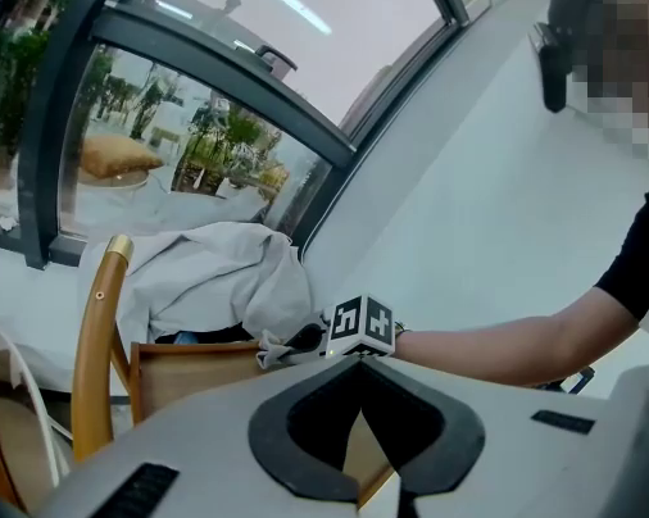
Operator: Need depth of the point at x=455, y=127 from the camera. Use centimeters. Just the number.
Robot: 40.9
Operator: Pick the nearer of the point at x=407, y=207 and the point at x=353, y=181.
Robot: point at x=407, y=207
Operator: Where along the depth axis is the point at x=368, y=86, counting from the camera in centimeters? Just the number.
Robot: 55.6
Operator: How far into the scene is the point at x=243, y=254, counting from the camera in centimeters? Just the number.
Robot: 58.9
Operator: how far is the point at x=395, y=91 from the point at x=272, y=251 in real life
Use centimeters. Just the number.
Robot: 69.1
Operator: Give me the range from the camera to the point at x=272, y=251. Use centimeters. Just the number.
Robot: 59.0
